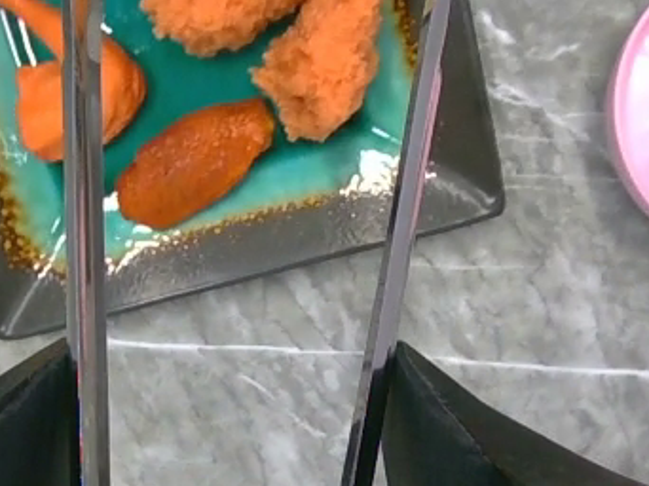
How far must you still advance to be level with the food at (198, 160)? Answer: Along where the gripper points, the separation between its tips and the food at (198, 160) is 0.126 m.
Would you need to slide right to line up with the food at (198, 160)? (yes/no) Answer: no
